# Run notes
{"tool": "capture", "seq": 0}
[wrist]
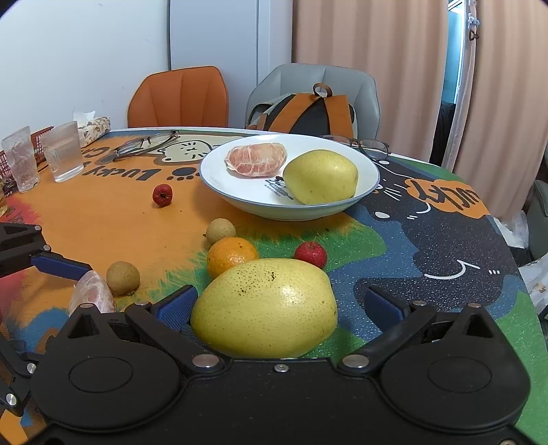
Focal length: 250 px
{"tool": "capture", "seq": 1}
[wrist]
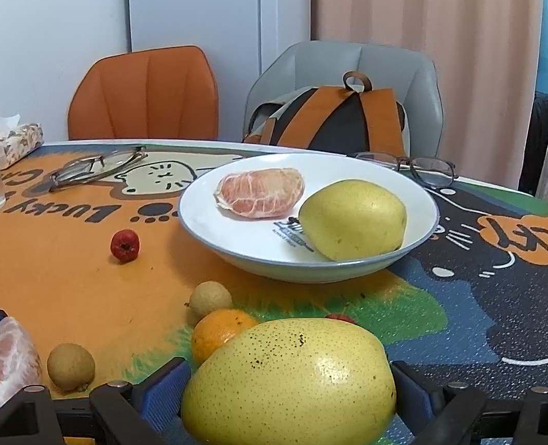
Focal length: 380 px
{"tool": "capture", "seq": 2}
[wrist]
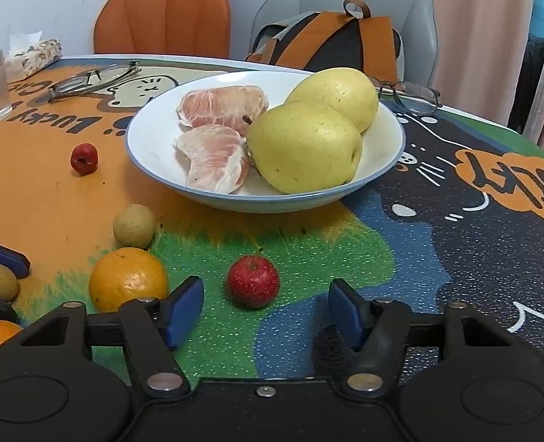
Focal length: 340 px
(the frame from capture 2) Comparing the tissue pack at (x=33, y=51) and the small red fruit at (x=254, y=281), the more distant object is the tissue pack.
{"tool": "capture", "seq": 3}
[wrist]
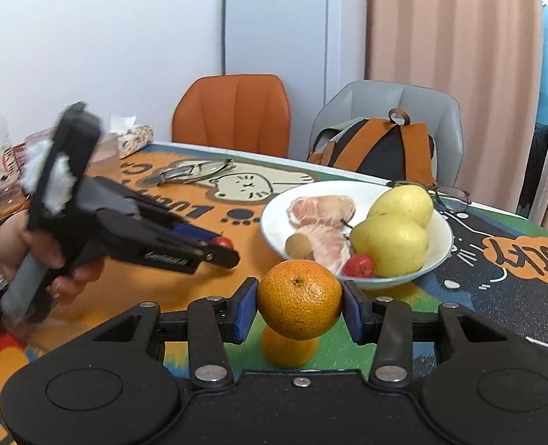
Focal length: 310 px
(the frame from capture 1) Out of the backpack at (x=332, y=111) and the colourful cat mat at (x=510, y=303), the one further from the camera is the backpack.
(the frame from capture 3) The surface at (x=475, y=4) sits 916 millimeters from the camera.
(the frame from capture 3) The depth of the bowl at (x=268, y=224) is 318 millimeters.
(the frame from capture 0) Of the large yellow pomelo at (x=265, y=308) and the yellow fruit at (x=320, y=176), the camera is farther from the yellow fruit.
